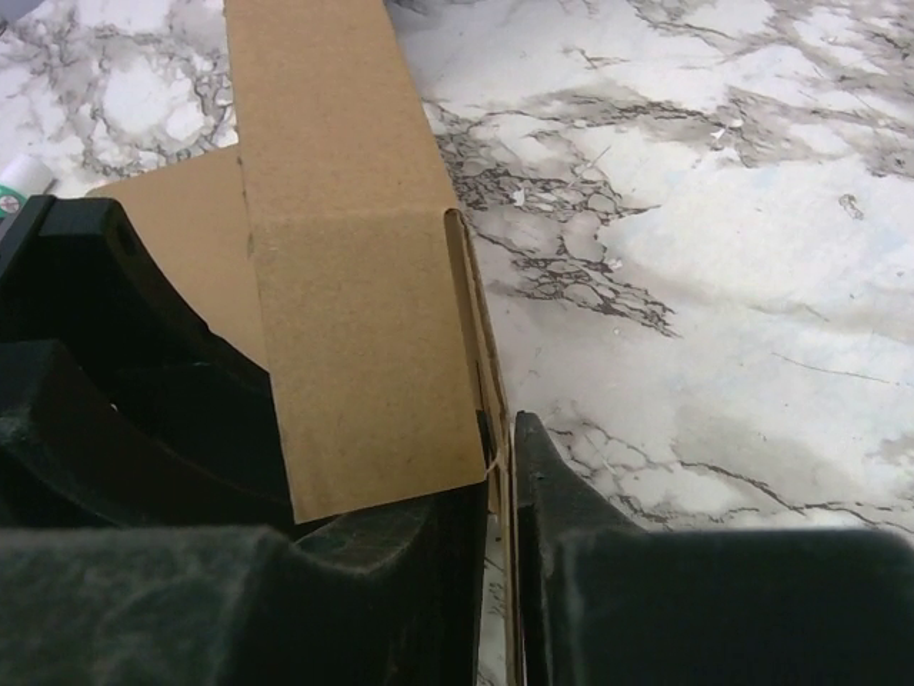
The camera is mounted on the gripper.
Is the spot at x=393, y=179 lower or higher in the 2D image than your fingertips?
higher

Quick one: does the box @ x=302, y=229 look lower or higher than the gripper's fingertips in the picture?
higher

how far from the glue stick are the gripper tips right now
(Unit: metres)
0.353 metres

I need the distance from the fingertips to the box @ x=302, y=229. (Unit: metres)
0.071 metres

